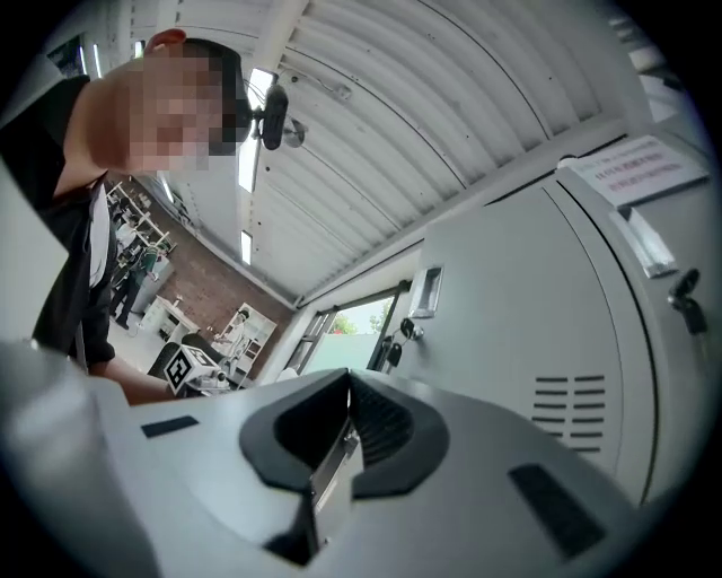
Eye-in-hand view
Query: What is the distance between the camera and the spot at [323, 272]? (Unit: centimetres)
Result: about 301.4 cm
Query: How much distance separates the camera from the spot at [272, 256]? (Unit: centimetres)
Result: about 337.6 cm
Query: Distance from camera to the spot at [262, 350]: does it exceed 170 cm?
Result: yep
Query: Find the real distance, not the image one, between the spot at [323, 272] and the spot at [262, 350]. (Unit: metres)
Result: about 2.689 m
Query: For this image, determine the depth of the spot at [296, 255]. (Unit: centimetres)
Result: about 293.2 cm
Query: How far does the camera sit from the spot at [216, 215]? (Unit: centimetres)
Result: about 289.4 cm
